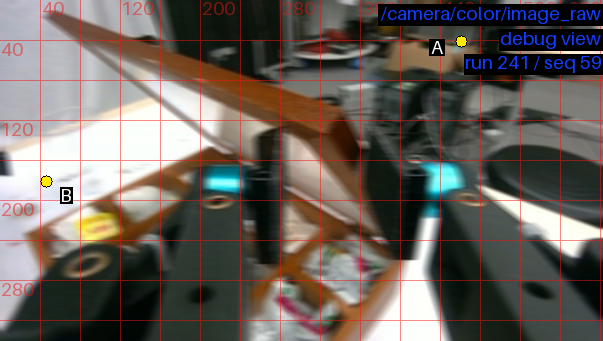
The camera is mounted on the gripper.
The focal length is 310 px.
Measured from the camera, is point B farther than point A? No.
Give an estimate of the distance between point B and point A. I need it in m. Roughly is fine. 2.5 metres.
